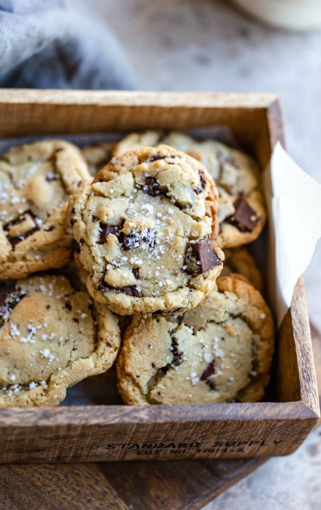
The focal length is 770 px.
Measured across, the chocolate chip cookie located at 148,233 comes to 8.3 cm.
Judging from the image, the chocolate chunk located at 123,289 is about 2.1 cm long.
